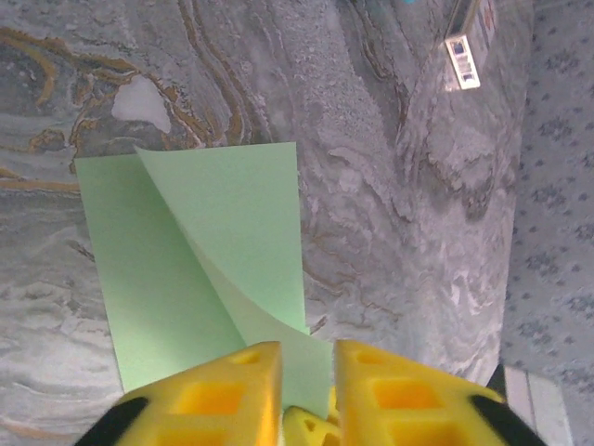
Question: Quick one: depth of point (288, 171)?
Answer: Looks like 18.8 cm.

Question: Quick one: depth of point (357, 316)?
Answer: Looks like 24.9 cm.

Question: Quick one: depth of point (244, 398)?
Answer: Looks like 6.4 cm.

